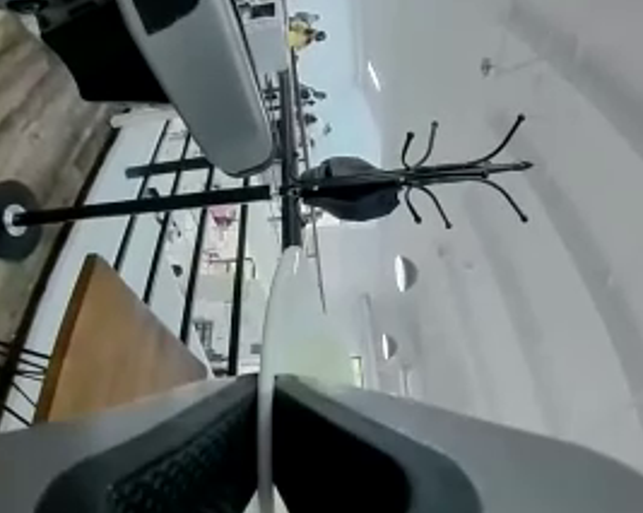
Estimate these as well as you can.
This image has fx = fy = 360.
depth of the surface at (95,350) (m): 0.55
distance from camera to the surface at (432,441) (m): 0.07
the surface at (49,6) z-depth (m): 0.10
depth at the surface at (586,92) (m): 2.91
